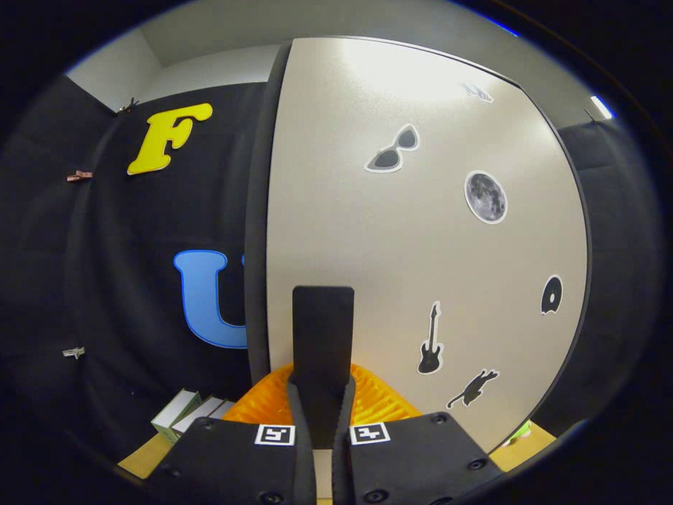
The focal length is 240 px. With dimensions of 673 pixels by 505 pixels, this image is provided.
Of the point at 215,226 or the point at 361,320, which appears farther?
the point at 215,226

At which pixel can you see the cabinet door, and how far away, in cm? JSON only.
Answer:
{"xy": [424, 239], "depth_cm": 14.7}

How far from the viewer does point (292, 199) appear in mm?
142

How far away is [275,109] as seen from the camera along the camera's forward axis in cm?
14.8

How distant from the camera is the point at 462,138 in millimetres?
154

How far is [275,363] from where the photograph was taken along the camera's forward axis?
13.0 centimetres

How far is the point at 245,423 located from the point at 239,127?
72.6 cm

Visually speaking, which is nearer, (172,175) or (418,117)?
(418,117)

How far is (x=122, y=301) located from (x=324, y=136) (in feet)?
2.357

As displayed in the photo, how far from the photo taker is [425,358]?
0.142m

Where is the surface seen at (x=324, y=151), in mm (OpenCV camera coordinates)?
(-7, -79, 144)

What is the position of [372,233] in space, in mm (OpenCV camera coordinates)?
(23, -14, 145)

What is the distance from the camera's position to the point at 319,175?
0.143m

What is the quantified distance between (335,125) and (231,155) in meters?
0.507

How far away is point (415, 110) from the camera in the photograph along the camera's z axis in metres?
0.152

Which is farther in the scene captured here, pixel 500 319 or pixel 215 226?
pixel 215 226

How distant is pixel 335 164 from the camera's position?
0.144 m

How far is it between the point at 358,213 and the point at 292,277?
61 mm
